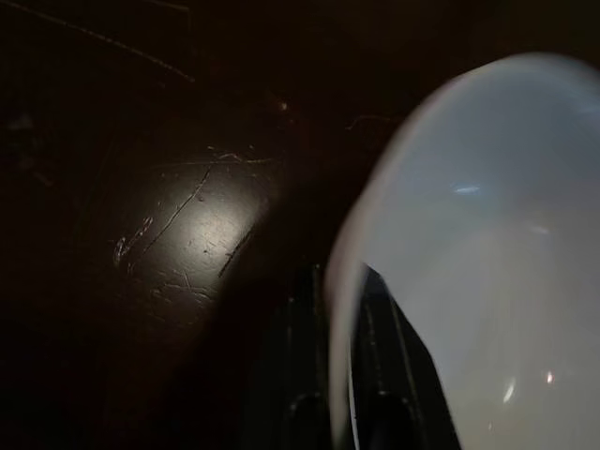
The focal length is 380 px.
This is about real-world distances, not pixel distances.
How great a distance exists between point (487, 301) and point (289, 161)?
8.3cm

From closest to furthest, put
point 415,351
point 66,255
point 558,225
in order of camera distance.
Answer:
point 415,351, point 66,255, point 558,225

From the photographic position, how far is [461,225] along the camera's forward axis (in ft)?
0.42

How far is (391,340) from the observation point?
0.232ft

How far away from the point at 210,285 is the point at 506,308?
10.1cm

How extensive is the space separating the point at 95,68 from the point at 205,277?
6.5cm

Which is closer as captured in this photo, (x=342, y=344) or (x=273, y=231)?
(x=342, y=344)

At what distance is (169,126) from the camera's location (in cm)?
10.9

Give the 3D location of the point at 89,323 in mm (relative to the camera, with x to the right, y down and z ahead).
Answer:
(-52, 25, 94)

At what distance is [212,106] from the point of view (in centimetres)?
11.5

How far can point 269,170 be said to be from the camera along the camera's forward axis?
0.385ft

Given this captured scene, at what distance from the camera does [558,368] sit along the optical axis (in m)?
0.13

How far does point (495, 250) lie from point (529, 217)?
0.02 metres

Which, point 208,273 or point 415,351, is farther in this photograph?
point 208,273

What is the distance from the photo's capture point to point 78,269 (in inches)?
3.73

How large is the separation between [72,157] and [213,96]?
42 millimetres

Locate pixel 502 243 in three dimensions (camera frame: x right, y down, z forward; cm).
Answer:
(7.2, 0.7, 13.4)

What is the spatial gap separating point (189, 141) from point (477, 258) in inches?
4.02

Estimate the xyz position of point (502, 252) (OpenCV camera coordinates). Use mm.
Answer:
(72, 10, 134)

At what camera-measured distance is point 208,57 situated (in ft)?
0.38

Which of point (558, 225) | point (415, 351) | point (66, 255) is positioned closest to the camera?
point (415, 351)

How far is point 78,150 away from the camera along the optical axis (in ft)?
0.33

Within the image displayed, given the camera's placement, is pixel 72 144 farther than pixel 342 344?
Yes
